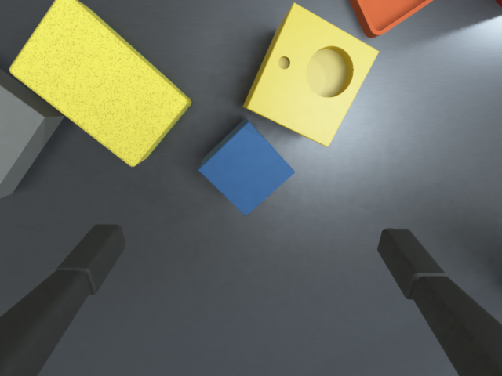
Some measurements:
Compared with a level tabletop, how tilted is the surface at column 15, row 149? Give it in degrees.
0°.

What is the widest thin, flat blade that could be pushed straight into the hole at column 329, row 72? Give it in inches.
1 inch.

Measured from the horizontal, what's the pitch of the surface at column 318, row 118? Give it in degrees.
0°.

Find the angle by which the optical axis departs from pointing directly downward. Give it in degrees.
17°.

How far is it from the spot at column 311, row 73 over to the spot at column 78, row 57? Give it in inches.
6 inches.

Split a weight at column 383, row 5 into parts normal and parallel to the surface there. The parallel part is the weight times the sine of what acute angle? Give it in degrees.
0°.

